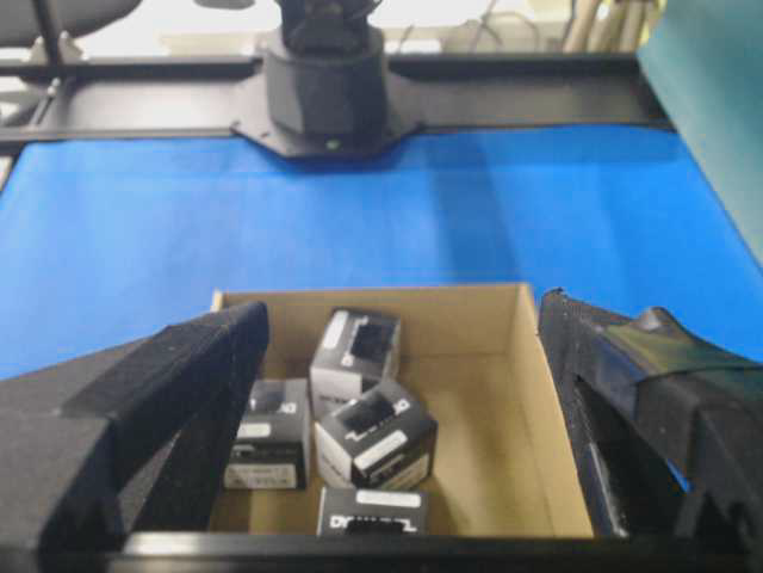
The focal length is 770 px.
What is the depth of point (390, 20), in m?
1.134
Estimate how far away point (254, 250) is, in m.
0.664
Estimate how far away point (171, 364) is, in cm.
11.1
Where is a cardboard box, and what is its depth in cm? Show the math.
Position in the image: (353, 512)
Opposite edges: (320, 512), (427, 512)
Span in the image = 427 - 320 = 107 px
True span ≈ 5.8 cm
Depth = focal length × true span / span in the image = 770 × 5.8 / 107 = 41.7 cm
